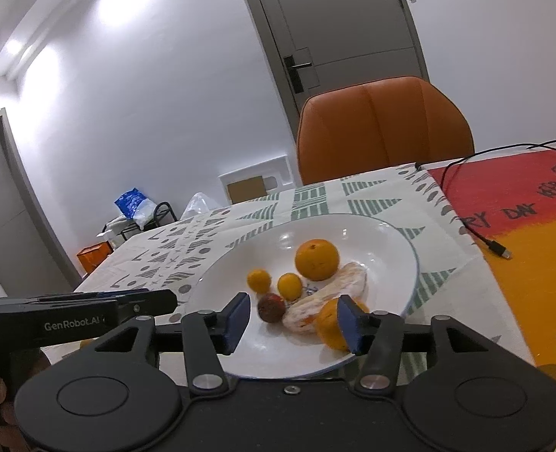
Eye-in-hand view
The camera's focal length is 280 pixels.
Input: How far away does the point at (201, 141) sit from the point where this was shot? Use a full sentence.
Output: Along the camera's viewing axis, the point at (201, 141) is 5.7 feet out.
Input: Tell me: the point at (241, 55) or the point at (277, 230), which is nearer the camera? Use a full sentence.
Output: Looking at the point at (241, 55) and the point at (277, 230), what sits nearer the lens is the point at (277, 230).
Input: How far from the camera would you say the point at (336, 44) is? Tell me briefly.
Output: The depth of the point at (336, 44) is 4.4 feet.
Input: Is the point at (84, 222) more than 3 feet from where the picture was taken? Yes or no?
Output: yes
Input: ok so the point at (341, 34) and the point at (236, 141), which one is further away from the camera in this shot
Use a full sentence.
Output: Of the pair the point at (341, 34) and the point at (236, 141), the one farther out is the point at (236, 141).
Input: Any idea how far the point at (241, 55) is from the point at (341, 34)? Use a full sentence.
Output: In the real scene, the point at (241, 55) and the point at (341, 34) are separated by 1.9 feet, point to point.
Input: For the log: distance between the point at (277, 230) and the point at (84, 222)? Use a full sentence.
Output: The distance of the point at (277, 230) from the point at (84, 222) is about 8.5 feet.
